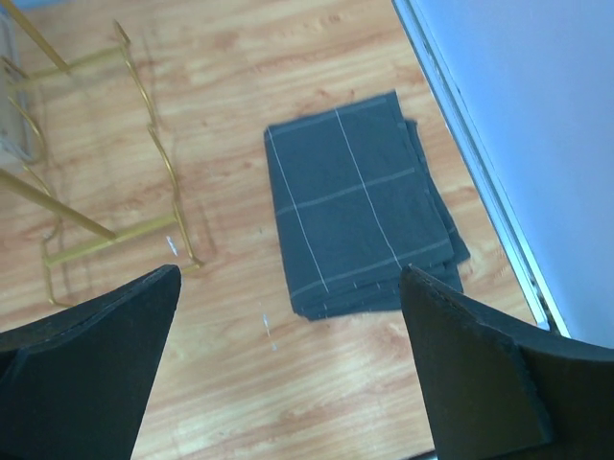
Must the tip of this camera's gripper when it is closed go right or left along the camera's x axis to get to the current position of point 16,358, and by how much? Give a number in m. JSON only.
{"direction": "left", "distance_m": 0.045}

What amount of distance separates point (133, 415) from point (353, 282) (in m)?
0.317

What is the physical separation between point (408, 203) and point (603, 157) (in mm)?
184

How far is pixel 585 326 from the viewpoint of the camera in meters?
0.426

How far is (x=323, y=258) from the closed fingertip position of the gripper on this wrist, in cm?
27.3

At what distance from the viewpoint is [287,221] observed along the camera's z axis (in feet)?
1.435

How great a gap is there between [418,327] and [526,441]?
0.059 m

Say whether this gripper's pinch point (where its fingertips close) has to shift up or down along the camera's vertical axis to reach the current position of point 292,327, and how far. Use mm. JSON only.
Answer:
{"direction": "down", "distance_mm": 93}

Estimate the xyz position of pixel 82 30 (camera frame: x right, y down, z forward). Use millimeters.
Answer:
(-318, -284, 531)

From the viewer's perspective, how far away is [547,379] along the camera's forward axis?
0.061 meters

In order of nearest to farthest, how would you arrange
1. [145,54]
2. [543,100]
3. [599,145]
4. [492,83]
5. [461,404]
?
[461,404] → [599,145] → [543,100] → [492,83] → [145,54]

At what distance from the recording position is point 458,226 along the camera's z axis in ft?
1.475

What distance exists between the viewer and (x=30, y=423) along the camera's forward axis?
70 millimetres

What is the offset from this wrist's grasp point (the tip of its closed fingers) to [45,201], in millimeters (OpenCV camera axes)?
(-193, -40, 136)

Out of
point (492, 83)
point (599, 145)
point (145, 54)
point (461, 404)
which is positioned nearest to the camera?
point (461, 404)

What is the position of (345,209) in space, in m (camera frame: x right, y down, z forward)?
(0.048, -0.021, 0.435)

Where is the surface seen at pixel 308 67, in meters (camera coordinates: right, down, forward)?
(0.006, -0.220, 0.510)

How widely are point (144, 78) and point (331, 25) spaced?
0.272 meters

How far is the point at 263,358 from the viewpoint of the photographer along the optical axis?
414mm

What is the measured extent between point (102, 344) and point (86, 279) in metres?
0.403

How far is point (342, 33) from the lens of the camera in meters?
0.524

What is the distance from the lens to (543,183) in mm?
423

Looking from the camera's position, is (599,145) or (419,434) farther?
(419,434)

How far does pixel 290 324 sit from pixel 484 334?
35.7 cm

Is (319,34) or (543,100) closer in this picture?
(543,100)

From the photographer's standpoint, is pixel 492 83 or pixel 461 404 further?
pixel 492 83

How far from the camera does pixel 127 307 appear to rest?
0.349 feet
